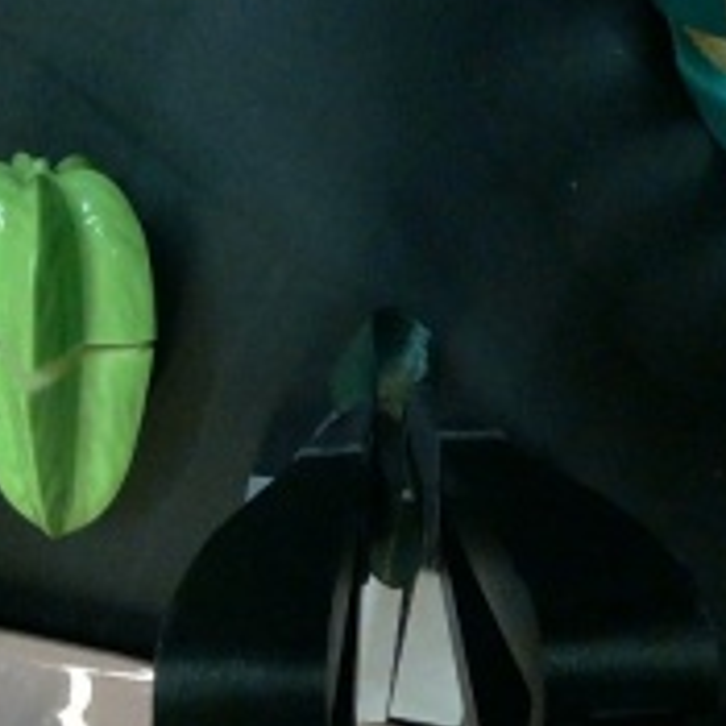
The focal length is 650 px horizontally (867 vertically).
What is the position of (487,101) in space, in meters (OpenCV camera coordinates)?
(0.032, -0.051, 0.168)

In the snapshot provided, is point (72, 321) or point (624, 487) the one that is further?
point (624, 487)

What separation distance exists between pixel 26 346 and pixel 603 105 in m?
0.149

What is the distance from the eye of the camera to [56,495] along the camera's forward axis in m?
0.163

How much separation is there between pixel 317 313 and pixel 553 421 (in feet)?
0.235

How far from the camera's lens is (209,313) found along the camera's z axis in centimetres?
17.8

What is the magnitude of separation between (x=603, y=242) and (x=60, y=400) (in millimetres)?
144

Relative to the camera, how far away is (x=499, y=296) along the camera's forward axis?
179 millimetres

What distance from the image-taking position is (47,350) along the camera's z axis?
0.150 metres

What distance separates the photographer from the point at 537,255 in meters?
0.177

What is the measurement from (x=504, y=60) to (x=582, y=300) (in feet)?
0.176

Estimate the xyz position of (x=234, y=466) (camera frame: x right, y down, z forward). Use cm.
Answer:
(-3.7, 2.2, 18.8)

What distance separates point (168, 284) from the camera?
0.577 feet

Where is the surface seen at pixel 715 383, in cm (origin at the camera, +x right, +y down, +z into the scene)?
(10.2, 0.4, 18.8)

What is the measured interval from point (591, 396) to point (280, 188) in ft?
0.321

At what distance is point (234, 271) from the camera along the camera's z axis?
175 millimetres

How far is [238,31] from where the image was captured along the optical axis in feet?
0.532

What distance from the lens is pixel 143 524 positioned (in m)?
0.190

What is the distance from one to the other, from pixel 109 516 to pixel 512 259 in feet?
0.418
